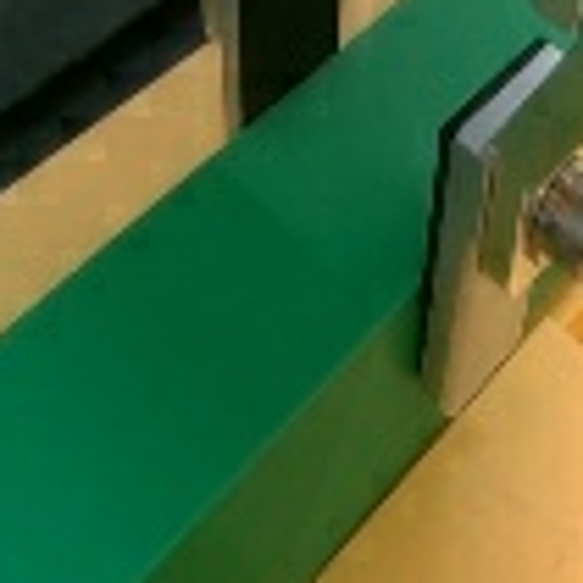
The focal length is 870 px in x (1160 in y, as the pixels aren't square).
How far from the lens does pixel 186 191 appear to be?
13.3 cm

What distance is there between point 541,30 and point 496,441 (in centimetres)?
5.5

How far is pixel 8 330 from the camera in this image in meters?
0.117

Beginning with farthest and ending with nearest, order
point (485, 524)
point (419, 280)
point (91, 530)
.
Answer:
point (485, 524) → point (419, 280) → point (91, 530)

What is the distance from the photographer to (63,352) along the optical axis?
0.115 m

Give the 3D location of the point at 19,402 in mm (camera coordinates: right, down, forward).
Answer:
(-34, 11, 110)

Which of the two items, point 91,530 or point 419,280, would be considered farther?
point 419,280

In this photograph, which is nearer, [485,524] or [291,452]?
[291,452]

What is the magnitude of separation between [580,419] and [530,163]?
0.063 meters

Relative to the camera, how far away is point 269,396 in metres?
0.112

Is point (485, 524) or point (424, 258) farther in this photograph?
point (485, 524)

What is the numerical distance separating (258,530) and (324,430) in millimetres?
14

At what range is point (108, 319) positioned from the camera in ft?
0.389

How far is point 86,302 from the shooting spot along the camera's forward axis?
0.394 ft

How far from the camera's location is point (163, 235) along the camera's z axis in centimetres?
12.7

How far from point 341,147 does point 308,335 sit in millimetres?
31

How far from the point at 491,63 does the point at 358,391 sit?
0.055m

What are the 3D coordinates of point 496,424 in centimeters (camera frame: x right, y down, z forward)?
(3.7, 1.8, 15.6)

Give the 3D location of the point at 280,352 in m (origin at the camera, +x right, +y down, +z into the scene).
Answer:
(-0.001, 0.006, 0.116)

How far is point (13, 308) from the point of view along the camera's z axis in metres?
0.172

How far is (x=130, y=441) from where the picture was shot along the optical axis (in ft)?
0.354

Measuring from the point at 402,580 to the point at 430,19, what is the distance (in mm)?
74

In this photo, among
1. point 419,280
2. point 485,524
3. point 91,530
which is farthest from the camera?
point 485,524
